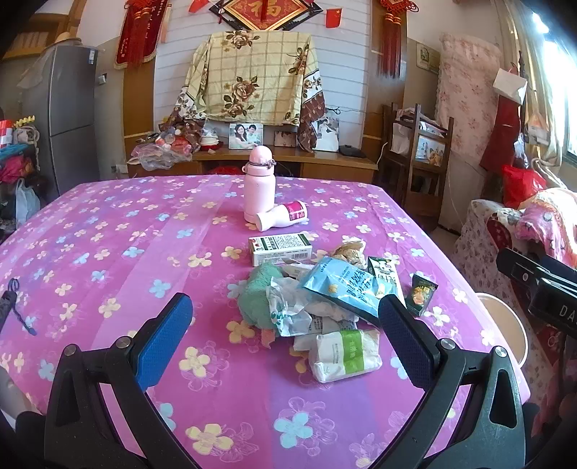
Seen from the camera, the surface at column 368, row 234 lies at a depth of 484 millimeters.
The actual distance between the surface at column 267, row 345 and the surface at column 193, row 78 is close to 1658 millimeters.
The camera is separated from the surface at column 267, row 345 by 229 millimeters.
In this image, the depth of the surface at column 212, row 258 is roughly 375 millimeters.
